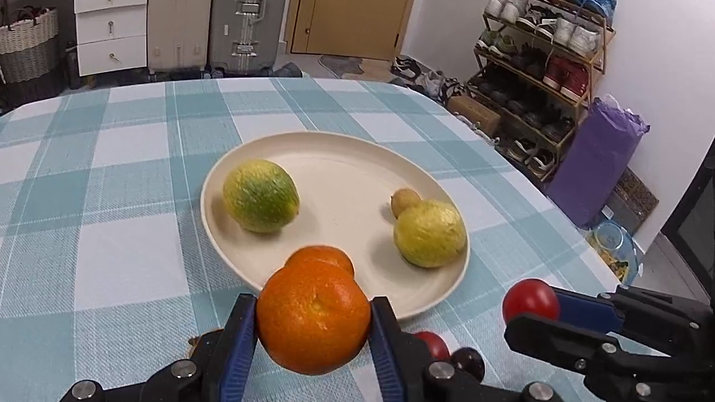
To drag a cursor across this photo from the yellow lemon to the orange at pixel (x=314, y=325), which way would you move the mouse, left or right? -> Left.
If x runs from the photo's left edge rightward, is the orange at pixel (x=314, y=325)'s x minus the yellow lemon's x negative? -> Yes.
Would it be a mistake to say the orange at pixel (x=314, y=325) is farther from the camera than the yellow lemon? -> Yes.
